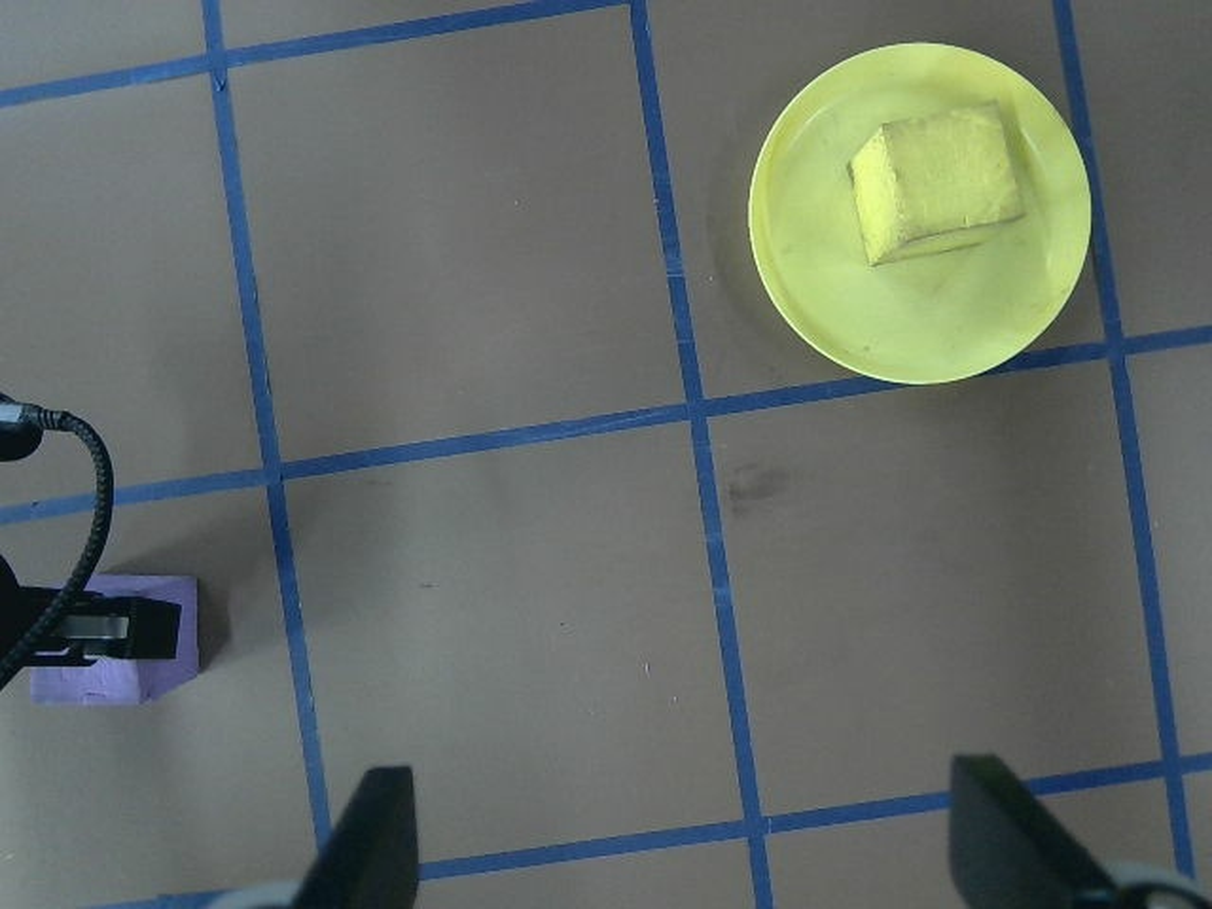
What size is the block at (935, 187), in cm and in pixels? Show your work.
Actual size ≈ 7.1 cm
Opposite edges: (921, 118), (948, 249)
Size in the image = √((948 − 921)² + (249 − 118)²) = 134 px
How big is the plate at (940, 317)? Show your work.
Actual size ≈ 18.5 cm
Opposite edges: (799, 333), (1039, 94)
Size in the image = √((1039 − 799)² + (333 − 94)²) = 339 px
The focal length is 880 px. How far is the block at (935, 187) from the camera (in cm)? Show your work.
Distance from the camera = focal length × actual size ÷ size in the image = 880 × 7.1 ÷ 134 = 46.6 cm
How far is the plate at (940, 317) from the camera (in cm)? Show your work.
Distance from the camera = focal length × actual size ÷ size in the image = 880 × 18.5 ÷ 339 = 48.0 cm
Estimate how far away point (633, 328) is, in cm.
49.8
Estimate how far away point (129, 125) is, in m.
0.50
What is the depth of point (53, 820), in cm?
50.7
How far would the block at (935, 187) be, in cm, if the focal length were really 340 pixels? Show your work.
Distance from the camera = focal length × actual size ÷ size in the image = 340 × 7.1 ÷ 134 = 18.0 cm
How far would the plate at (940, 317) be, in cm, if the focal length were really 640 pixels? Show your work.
Distance from the camera = focal length × actual size ÷ size in the image = 640 × 18.5 ÷ 339 = 34.9 cm
